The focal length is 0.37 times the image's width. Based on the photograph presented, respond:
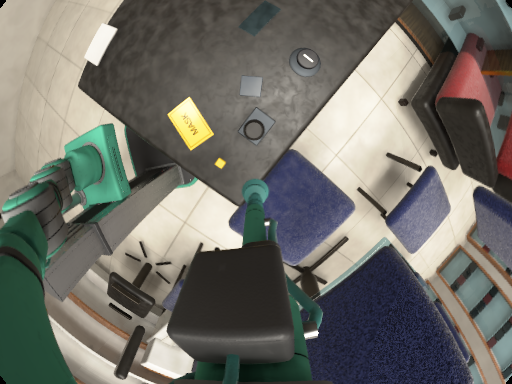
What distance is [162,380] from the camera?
1.251 meters

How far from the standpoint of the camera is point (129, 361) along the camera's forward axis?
727 millimetres

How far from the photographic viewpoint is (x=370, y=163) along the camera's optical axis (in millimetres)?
1293

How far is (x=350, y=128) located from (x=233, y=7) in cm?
112.4

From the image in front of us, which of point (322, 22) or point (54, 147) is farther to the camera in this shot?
point (54, 147)

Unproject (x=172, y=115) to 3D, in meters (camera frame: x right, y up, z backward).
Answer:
(-0.253, 0.232, -0.506)

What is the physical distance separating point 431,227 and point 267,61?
4.521 ft

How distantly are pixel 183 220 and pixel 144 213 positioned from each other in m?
0.864

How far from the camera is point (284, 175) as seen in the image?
79.1cm

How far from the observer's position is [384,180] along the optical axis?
52.74 inches

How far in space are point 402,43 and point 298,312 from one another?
190.6 cm

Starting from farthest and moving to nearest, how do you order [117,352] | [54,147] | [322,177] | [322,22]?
[54,147]
[117,352]
[322,177]
[322,22]

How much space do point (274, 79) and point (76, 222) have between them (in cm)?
81.4

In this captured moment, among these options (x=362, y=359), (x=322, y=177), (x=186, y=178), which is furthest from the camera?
(x=186, y=178)

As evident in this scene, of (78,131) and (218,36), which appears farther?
(78,131)

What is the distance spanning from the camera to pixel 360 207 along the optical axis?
4.731ft

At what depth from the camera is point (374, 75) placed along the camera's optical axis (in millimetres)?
1027

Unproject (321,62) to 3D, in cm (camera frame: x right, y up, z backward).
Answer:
(18.8, 37.2, -43.4)

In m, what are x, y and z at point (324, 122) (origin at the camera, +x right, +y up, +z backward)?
(0.476, 0.483, -1.201)

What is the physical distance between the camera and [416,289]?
34.7cm

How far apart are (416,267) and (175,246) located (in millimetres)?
2982

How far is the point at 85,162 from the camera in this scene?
1.487ft

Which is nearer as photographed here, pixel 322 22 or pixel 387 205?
pixel 322 22
